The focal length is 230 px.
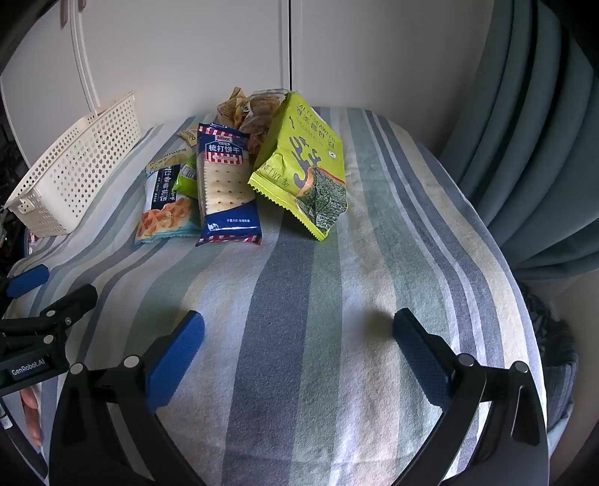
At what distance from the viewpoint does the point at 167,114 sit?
356mm

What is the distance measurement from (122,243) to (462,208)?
352 millimetres

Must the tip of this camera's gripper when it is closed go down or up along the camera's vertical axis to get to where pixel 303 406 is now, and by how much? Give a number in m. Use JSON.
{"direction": "down", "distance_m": 0.035}

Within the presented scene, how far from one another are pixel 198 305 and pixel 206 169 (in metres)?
0.106

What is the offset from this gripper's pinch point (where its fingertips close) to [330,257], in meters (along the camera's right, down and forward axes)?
(0.020, -0.028, 0.023)

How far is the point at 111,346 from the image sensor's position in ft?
0.302

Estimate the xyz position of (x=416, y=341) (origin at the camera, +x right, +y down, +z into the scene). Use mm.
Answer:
(50, 41, 82)

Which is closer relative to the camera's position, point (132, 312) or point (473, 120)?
point (132, 312)

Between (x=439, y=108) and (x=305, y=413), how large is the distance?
0.556 m

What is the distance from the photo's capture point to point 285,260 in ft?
0.501

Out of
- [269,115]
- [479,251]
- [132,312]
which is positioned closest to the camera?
[132,312]

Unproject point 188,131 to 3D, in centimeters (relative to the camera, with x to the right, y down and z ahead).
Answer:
(-17.8, -18.6, 31.2)

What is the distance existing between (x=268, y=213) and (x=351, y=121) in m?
0.248

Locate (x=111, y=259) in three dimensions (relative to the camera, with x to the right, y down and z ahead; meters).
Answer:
(-0.177, 0.014, 0.165)

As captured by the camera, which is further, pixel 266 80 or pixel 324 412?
pixel 266 80

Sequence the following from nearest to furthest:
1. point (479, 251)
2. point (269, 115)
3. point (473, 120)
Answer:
point (479, 251) < point (269, 115) < point (473, 120)

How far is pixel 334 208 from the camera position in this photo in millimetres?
165

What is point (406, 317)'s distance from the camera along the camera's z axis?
0.095 m

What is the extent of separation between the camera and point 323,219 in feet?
0.544

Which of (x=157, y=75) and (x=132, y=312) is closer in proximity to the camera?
(x=132, y=312)

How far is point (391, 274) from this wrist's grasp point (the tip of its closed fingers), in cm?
6.0

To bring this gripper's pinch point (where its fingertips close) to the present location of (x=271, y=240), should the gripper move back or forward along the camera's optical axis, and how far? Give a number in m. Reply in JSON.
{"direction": "forward", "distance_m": 0.048}

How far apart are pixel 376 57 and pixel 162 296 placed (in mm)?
470

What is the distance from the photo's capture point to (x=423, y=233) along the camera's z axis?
0.549ft

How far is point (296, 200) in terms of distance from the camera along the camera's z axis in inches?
5.87

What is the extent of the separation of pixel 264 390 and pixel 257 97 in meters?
0.280

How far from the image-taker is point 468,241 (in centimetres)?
15.7
